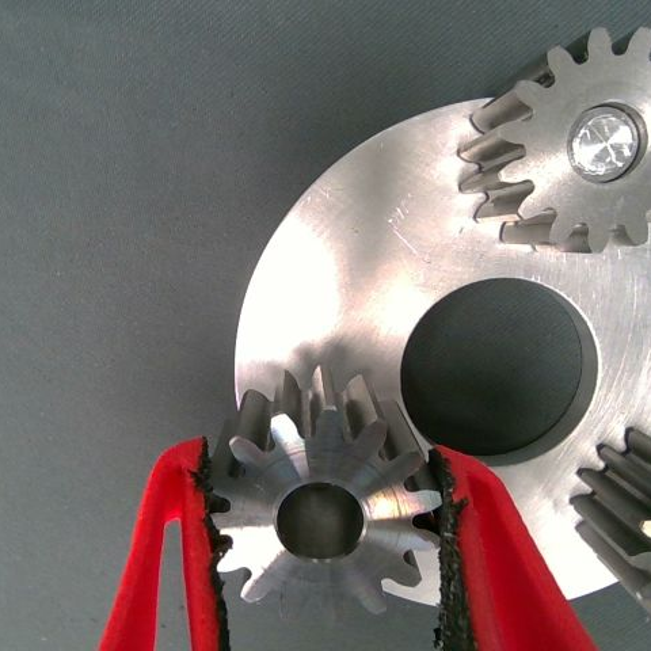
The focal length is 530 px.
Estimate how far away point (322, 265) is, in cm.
13.0
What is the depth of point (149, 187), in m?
0.138
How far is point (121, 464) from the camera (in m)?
0.151
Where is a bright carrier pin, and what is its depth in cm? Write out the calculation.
Pixel: (605, 143)
Endpoints: (577, 170), (631, 116)
Apparent size = √((631 - 577)² + (170 - 116)²) = 76 px
True size ≈ 1.5 cm
Distance = focal length · true size / apparent size = 530 · 1.5 / 76 = 10.5 cm
